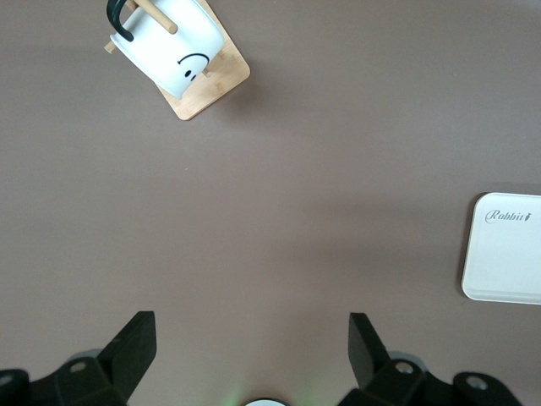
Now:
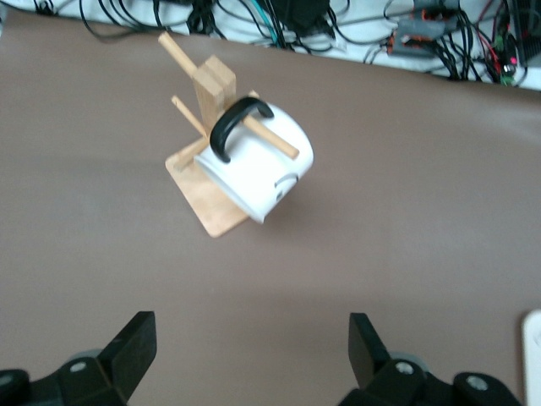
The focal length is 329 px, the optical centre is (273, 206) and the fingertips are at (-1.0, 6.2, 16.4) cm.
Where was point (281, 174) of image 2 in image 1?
[185, 52]
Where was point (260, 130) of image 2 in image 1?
[144, 6]
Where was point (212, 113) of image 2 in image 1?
out of view
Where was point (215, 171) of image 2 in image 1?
[122, 50]
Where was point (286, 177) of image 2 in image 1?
[190, 54]
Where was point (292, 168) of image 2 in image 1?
[195, 45]
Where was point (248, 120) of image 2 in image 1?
out of view
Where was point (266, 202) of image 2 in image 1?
[175, 81]
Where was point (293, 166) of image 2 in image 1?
[196, 43]
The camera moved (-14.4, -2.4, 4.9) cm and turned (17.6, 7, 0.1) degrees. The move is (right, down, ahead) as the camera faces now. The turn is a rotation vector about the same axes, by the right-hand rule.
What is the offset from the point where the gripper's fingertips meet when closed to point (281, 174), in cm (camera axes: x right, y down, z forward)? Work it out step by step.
Match in image 1: (185, 52)
Lens distortion: small
With the camera's turn undone = (185, 52) rotated by (-17.6, -7, -0.1) degrees = (150, 160)
Disparity in x = 150 - 281 = -131 px
Pixels from centre = 150 - 273 = -123 px
Depth = (focal length * move right - pixels from centre * move ahead) / disparity = (329 * (-14.4) - (-123) * 4.9) / (-131) = (-4737.6 - (-602.7)) / (-131) = -4134.9 / (-131) = 31.6 cm
Right of the camera = (x - centre x) * depth / focal length = (281 - 273) * 31.6 / 329 = 0.8 cm
Down from the camera = (y - centre y) * depth / focal length = (174 - 206) * 31.6 / 329 = -3.1 cm
From the fingertips = (right, down, depth) - fingertips = (0.8, -3.1, 31.6) - (-1.0, 6.2, 16.4) = (1.8, -9.3, 15.2) cm
Between the fingers? no
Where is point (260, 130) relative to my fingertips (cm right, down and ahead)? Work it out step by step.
Match in image 1: (144, 6)
Lens distortion: small
With the camera's turn undone = (144, 6) rotated by (-17.6, -7, -0.1) degrees = (115, 120)
Disparity in x = 115 - 260 = -145 px
Pixels from centre = 115 - 273 = -158 px
Depth = (focal length * move right - pixels from centre * move ahead) / disparity = (329 * (-14.4) - (-158) * 4.9) / (-145) = (-4737.6 - (-774.2)) / (-145) = -3963.4 / (-145) = 27.3 cm
Right of the camera = (x - centre x) * depth / focal length = (260 - 273) * 27.3 / 329 = -1.1 cm
Down from the camera = (y - centre y) * depth / focal length = (130 - 206) * 27.3 / 329 = -6.3 cm
From the fingertips = (right, down, depth) - fingertips = (-1.1, -6.3, 27.3) - (-1.0, 6.2, 16.4) = (-0.1, -12.5, 10.9) cm
Between the fingers? no
